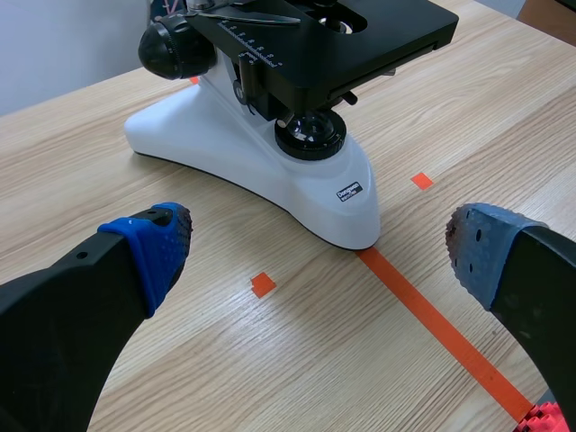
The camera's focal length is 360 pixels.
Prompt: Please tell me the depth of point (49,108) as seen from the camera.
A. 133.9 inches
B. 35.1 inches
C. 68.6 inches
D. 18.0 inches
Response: D

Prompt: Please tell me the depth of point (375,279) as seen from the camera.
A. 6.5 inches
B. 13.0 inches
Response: B

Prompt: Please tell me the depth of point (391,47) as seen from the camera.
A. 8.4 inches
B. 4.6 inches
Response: A

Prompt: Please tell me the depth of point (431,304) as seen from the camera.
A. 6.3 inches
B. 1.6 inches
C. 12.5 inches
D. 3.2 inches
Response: C

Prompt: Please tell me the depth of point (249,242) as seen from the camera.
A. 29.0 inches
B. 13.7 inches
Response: B

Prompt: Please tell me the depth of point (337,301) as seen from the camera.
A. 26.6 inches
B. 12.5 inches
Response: B

